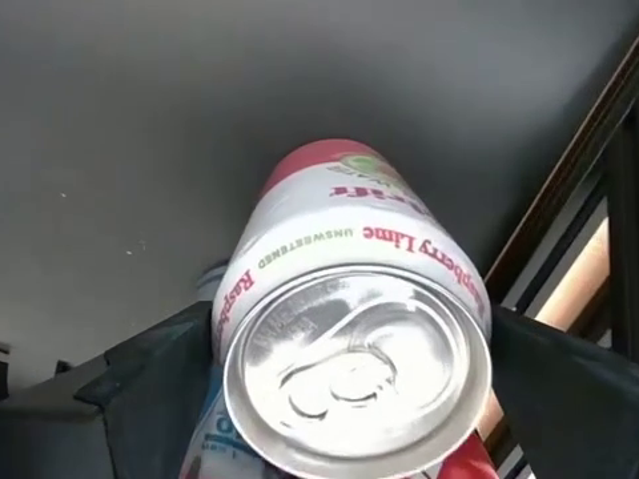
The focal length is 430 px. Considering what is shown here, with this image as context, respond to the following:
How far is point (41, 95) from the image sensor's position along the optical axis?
7.00 inches

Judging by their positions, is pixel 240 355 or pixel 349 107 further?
pixel 349 107

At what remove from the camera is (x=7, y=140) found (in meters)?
0.184

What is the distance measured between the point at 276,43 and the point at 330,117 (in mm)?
36

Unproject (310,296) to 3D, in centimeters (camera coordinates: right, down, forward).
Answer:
(-0.2, 1.1, 8.4)

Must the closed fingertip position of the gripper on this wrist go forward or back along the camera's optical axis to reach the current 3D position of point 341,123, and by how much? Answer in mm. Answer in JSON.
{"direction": "forward", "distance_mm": 75}

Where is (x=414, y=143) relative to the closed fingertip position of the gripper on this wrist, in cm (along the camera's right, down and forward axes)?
(3.3, -6.1, 7.8)

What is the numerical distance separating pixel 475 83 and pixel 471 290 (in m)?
0.122

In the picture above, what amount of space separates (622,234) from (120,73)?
0.642 feet

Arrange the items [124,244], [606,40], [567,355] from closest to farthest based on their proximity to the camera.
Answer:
1. [567,355]
2. [606,40]
3. [124,244]

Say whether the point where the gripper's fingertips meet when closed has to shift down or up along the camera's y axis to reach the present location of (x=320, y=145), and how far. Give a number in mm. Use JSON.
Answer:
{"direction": "up", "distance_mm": 56}

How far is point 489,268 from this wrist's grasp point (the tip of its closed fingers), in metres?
0.124

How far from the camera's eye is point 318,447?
0.096m

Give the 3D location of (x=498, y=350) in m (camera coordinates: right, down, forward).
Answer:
(0.040, 0.025, 0.097)

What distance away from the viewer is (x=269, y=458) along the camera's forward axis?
9.2cm

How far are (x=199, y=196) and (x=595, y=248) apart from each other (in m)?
0.177

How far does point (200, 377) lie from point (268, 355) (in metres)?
0.017

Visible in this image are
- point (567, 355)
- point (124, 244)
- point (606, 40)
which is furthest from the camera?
point (124, 244)

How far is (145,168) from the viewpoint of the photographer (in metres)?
0.190

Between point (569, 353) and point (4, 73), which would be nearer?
point (569, 353)

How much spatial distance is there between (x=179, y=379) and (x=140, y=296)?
0.145 metres

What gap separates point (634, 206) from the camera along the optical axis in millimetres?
147

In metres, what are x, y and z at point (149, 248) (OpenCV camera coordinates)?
(-0.081, 0.004, 0.203)

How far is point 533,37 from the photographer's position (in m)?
0.173

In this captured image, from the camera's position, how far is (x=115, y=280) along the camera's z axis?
0.687 feet

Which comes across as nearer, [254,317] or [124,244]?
[254,317]

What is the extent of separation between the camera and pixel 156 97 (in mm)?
179
